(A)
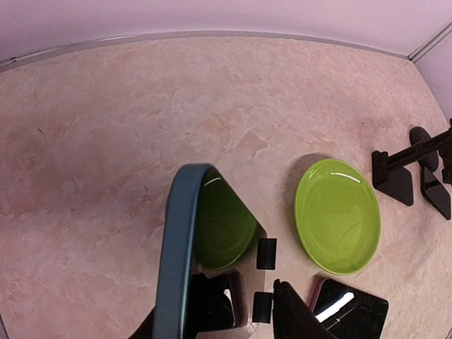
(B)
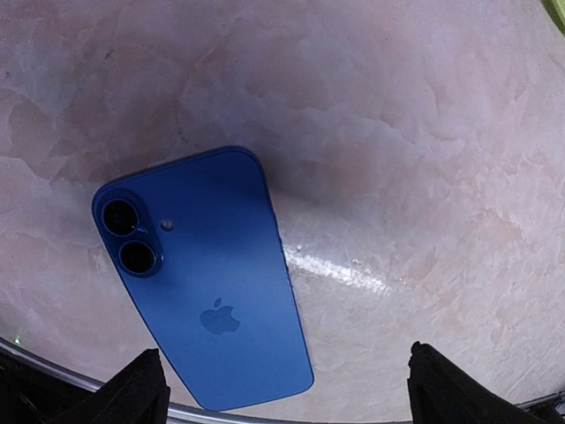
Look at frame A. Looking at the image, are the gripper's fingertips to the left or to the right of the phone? left
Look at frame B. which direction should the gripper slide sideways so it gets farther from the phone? right
